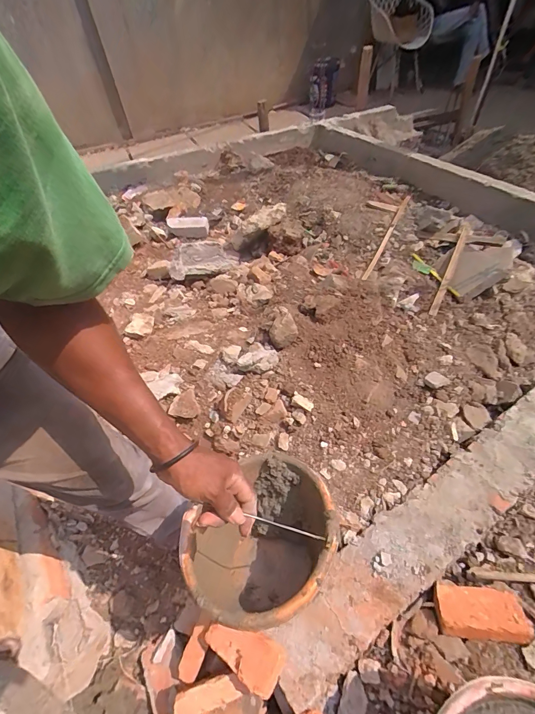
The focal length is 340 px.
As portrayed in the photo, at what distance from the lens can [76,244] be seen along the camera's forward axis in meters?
0.257

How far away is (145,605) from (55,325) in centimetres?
76.5

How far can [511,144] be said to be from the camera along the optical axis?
1.522 meters

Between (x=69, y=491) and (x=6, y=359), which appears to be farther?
(x=69, y=491)

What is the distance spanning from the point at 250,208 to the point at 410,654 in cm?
171.0

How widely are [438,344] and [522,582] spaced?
2.122 feet

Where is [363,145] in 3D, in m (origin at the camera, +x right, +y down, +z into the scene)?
(0.504, -1.107, 1.804)

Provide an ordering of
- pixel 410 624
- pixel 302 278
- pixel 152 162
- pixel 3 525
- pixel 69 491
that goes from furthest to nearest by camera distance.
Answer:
pixel 152 162, pixel 302 278, pixel 3 525, pixel 410 624, pixel 69 491

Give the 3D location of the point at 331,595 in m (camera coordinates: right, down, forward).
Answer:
(0.134, 0.500, 0.720)

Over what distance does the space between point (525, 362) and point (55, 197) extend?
1298mm

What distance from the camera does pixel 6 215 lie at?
0.639ft

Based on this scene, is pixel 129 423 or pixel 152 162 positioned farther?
pixel 152 162

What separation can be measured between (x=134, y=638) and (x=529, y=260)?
176.1cm

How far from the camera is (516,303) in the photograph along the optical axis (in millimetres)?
1239

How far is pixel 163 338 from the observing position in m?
1.067

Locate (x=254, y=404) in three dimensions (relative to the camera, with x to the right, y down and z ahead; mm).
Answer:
(-33, 124, 911)

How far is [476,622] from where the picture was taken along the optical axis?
2.155 feet

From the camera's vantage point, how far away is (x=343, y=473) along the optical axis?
887mm

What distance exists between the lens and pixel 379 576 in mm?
731

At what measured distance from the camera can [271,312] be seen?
1.050 metres

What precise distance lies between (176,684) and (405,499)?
63.6 cm

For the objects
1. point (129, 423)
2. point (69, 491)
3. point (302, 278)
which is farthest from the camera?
point (302, 278)
